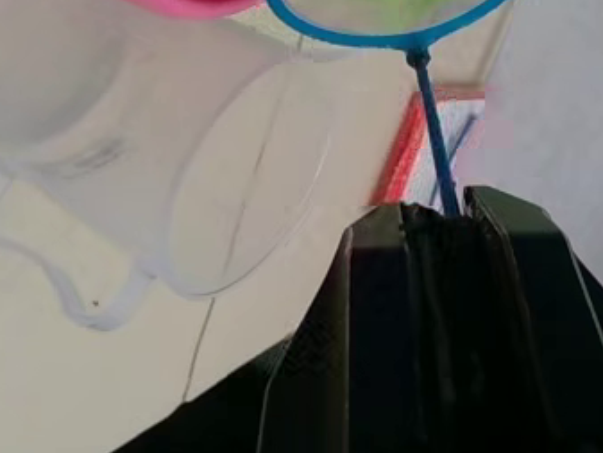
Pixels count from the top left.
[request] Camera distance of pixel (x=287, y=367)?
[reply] 6.6 cm
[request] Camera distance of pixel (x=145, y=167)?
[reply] 22.2 cm
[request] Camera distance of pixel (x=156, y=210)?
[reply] 22.2 cm
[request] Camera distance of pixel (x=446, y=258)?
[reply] 7.6 cm
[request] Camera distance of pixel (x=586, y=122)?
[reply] 73.1 cm
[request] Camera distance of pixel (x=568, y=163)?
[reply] 75.4 cm
